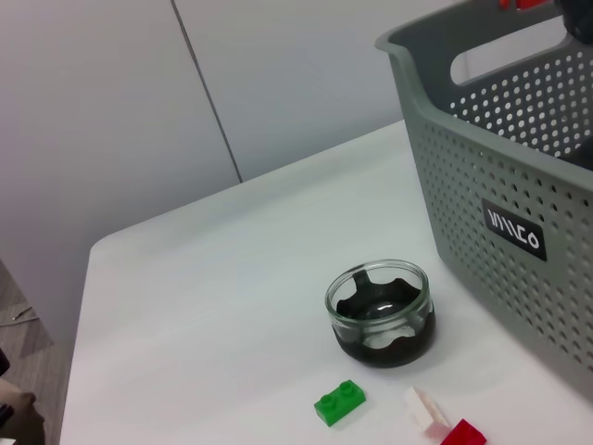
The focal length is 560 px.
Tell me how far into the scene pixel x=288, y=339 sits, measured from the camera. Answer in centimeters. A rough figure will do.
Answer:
It's roughly 46cm from the lens.
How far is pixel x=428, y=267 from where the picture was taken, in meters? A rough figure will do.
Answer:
0.48m, roughly.
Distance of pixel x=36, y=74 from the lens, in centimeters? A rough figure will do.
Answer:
Estimated at 70cm.
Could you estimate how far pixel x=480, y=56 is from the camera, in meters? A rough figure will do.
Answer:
It's 0.80m away.
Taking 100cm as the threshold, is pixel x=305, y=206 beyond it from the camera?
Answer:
Nope.
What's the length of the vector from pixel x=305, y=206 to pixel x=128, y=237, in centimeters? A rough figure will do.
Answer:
Close to 25cm.
